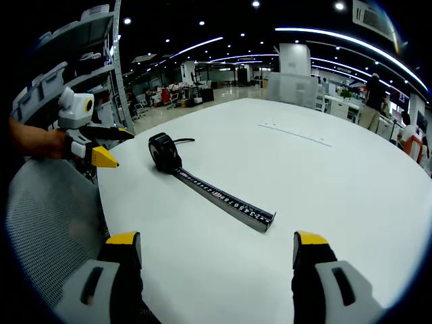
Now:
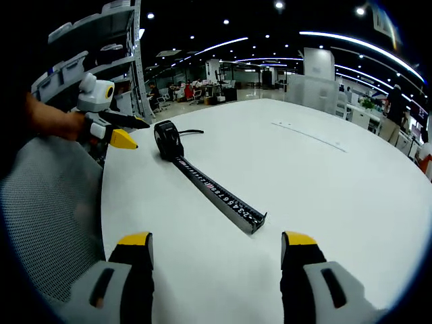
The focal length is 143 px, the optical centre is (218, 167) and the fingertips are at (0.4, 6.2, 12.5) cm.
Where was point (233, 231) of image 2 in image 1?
[246, 231]
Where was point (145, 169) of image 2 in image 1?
[143, 183]
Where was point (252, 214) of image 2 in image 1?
[263, 215]
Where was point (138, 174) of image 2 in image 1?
[136, 189]
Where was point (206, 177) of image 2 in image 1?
[212, 186]
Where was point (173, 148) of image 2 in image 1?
[170, 160]
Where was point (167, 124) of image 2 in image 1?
[163, 137]
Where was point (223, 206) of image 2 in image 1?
[235, 211]
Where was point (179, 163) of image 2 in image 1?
[180, 175]
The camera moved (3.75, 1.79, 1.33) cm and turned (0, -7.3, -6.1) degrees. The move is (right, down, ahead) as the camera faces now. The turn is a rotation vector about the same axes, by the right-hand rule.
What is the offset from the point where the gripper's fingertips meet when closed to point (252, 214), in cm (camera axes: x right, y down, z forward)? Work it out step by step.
Same point in image 1: (263, 215)
Lens distortion: too large to triangulate
Depth by eye ≈ 16.8 cm
Right of the camera ≈ 4.2 cm
Down from the camera ≈ 6.0 cm
From the fingertips = (right, down, depth) − fingertips = (4.2, 6.0, 16.8) − (0.4, 6.2, 12.5) = (3.8, -0.2, 4.3) cm
Between the fingers? no
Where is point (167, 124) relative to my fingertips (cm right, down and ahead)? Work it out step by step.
Same point in image 1: (163, 137)
Lens distortion: small
With the camera's turn undone = (163, 137) rotated by (0, 7.3, 6.1) degrees = (186, 134)
Shift in x = 186 − 167 = 19 px
Pixels from centre = 186 − 218 = -32 px
Depth = (focal length × move right − pixels from centre × move ahead) ÷ shift = (143 × 3.75 − (-32) × 1.33) ÷ 19 = (536.25 − (-42.56)) ÷ 19 = 578.81 ÷ 19 = 30.5 cm
Right of the camera ≈ -11.7 cm
Down from the camera ≈ -9.8 cm
From the fingertips = (right, down, depth) − fingertips = (-11.7, -9.8, 30.5) − (0.4, 6.2, 12.5) = (-12.1, -16.0, 18.0) cm
Between the fingers? no
